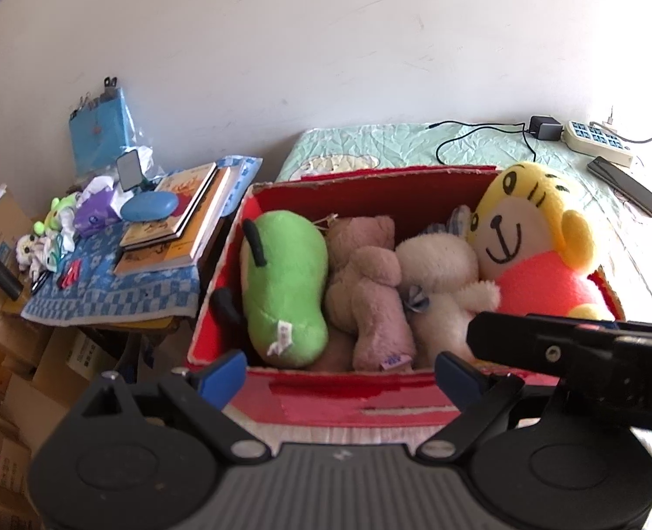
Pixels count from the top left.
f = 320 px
please estimate depth for the spot at pixel (375, 226)
[1] 27 centimeters [2] 11 centimeters [3] 17 centimeters
[1]
Depth reading at the spot at pixel (486, 16)?
[1] 170 centimeters [2] 84 centimeters [3] 41 centimeters [4] 344 centimeters
[3]
Estimate the camera's range to the spot at pixel (613, 194).
[1] 18 centimeters [2] 38 centimeters [3] 8 centimeters
[2]
